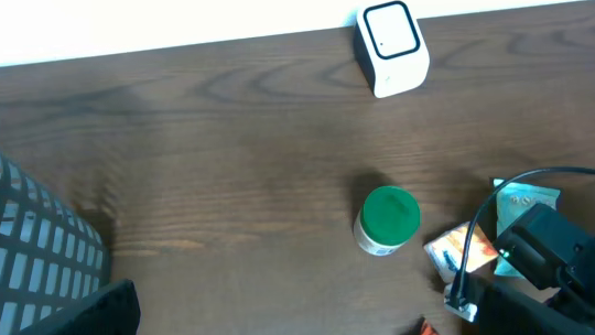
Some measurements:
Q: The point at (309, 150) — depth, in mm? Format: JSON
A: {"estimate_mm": 534}
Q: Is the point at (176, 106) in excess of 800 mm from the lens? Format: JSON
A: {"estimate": false}
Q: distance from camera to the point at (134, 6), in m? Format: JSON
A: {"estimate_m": 0.548}
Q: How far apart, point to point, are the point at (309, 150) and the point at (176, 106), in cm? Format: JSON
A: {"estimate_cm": 22.3}
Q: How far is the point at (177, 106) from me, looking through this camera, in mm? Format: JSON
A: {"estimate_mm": 570}
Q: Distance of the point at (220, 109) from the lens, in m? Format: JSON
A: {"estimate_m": 0.566}
